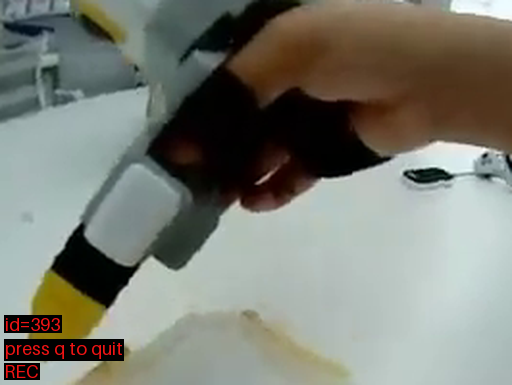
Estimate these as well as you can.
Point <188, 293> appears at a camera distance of 33 cm.
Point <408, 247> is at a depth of 43 cm.
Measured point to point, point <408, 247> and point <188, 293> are 25 cm apart.
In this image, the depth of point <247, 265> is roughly 37 cm.
